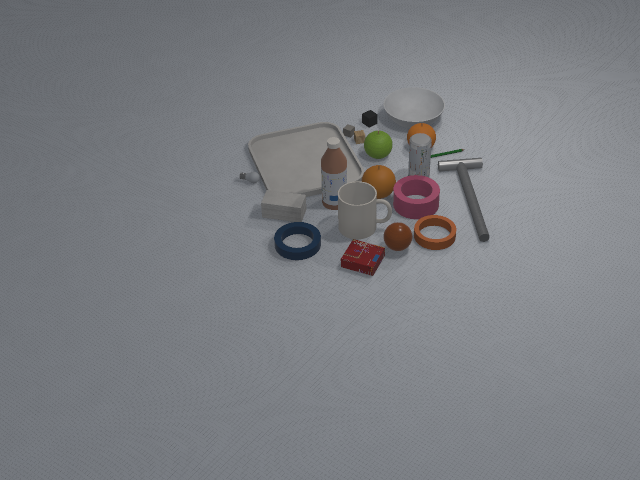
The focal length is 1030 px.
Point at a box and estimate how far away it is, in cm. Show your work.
Location: (362, 257)
Endpoints: (345, 252), (380, 262)
Size in the image = sqrt((380 - 345)**2 + (262 - 252)**2) = 36 px
True size ~ 8.4 cm
Distance = focal length * true size / size in the image = 1030 * 8.4 / 36 = 240.3 cm
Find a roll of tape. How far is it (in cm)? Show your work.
Location: (435, 242)
Endpoints: (414, 232), (455, 232)
Size in the image = 455 - 414 = 41 px
True size ~ 9.5 cm
Distance = focal length * true size / size in the image = 1030 * 9.5 / 41 = 238.7 cm
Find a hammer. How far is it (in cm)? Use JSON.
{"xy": [468, 190], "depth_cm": 250.8}
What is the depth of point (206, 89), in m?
2.923
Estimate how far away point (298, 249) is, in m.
2.363
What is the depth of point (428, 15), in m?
3.207
